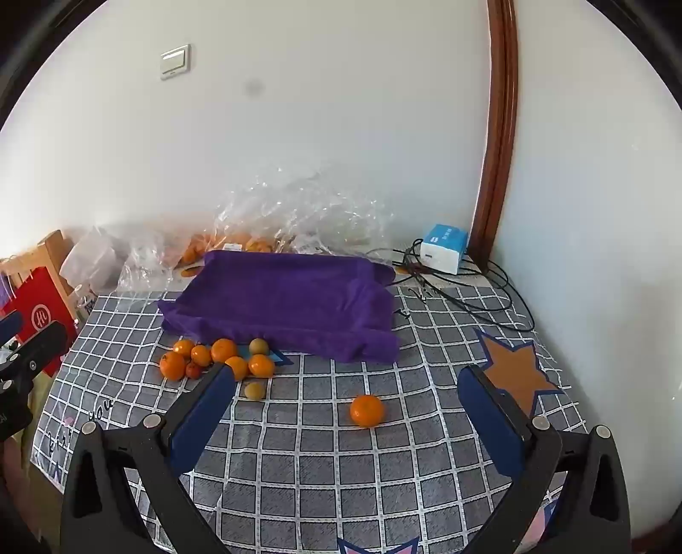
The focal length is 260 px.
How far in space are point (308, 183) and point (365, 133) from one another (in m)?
0.178

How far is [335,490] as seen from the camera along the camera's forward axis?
8.38 inches

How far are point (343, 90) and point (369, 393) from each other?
0.596 metres

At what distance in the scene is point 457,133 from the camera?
1.722ft

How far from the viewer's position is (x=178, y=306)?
374 mm

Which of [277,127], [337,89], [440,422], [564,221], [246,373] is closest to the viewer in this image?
[440,422]

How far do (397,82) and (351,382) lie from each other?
2.024 ft

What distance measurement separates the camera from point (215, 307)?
42.7 centimetres

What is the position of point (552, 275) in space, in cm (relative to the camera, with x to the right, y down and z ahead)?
(41.8, -2.9, 41.2)

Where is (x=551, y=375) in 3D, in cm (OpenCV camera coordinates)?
(33.7, 14.0, 31.7)

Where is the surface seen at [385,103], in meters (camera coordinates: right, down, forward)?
(0.091, -0.426, 0.484)

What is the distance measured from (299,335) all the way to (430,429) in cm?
21.0

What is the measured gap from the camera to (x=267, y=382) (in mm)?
324

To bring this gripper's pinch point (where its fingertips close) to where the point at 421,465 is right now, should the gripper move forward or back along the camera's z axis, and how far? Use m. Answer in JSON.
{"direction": "forward", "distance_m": 0.101}

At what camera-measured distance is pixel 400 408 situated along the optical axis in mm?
294

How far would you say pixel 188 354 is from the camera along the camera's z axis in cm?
32.6

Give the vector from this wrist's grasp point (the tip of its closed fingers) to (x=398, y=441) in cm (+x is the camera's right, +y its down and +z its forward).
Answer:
(5.8, 13.4, 12.7)

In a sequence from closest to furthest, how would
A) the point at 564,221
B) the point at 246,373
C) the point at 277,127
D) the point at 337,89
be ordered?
1. the point at 246,373
2. the point at 564,221
3. the point at 337,89
4. the point at 277,127

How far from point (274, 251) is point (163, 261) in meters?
0.262

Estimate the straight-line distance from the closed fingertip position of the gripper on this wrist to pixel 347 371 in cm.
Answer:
22.5

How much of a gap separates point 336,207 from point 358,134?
0.614ft

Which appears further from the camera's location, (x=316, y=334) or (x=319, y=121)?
(x=319, y=121)

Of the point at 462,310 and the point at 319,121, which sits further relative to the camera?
the point at 319,121

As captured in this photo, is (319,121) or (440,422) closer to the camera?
(440,422)

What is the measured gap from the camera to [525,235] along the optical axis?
0.493 meters

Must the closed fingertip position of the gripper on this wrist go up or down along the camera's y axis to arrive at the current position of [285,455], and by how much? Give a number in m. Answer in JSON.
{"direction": "down", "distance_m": 0.144}

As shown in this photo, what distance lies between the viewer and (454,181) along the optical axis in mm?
598
